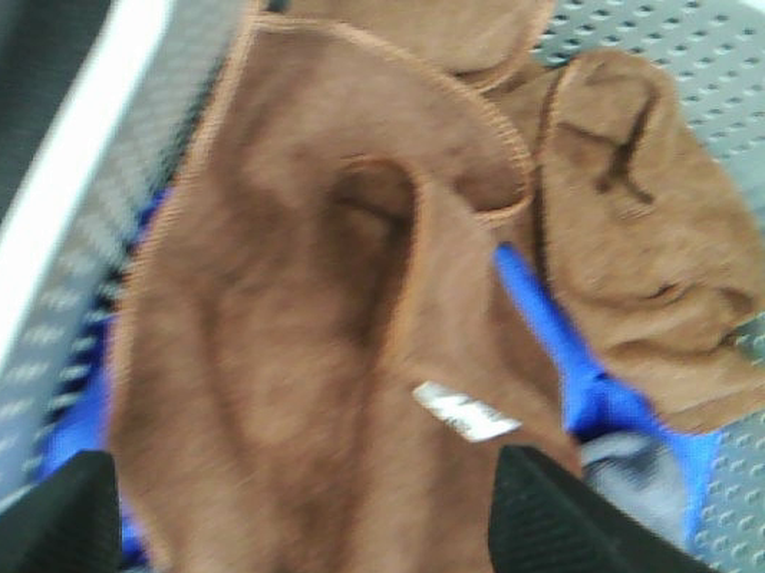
> In the camera view, which horizontal direction from the gripper is the grey basket at (49, 318) in?
A: left B: right
A
> left or right: which way does the towel at (306, 287) go to reach the grey basket at (49, 318)?
A: left B: right
A
